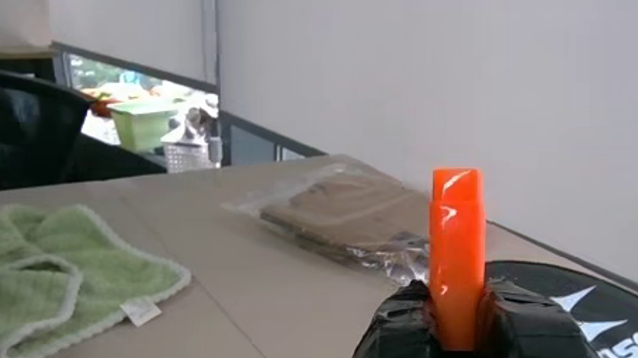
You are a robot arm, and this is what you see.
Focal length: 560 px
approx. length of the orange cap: 32 millimetres.
